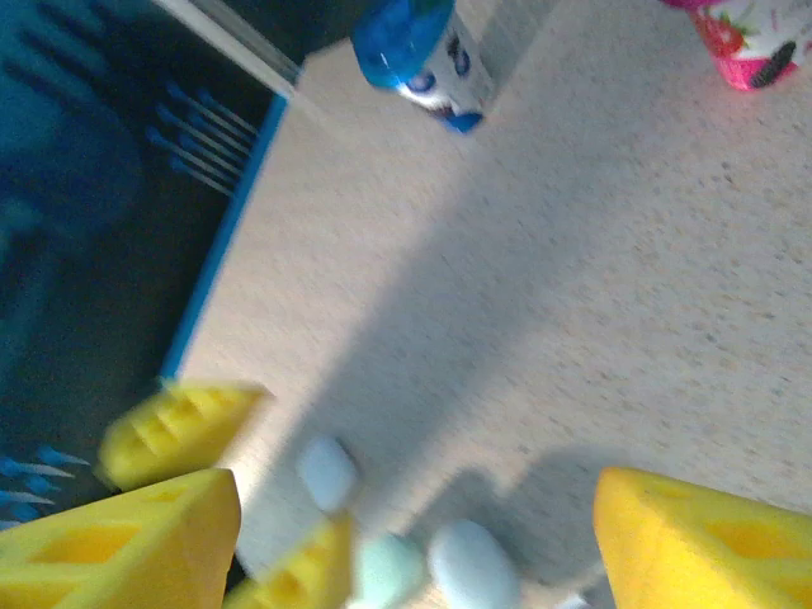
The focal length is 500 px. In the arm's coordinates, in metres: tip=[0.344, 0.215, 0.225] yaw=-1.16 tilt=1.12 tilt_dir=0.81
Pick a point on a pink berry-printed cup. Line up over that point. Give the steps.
Pink berry-printed cup: at (756, 41)
Where the gripper would land: (696, 548)
Gap right in the picture ≈ 0.104 m
Gap up in the picture ≈ 0.231 m
Picture right, in the arm's axes = (cos(yaw), sin(yaw)) = (cos(-1.16), sin(-1.16)) = (0.399, -0.917)
Picture up, in the arm's axes = (-sin(yaw), cos(yaw)) = (0.917, 0.399)
Move = gap right × picture right + gap up × picture up = 0.104 × (0.399, -0.917) + 0.231 × (0.917, 0.399) = (0.253, -0.003) m
Goal = tip + move = (0.344, 0.215) + (0.253, -0.003) = (0.597, 0.212) m
Distance to move = √(0.253² + (-0.003)²) = 0.253 m
Already lined up (within 0.02 m)? 0.253 ≥ 0.02, so no
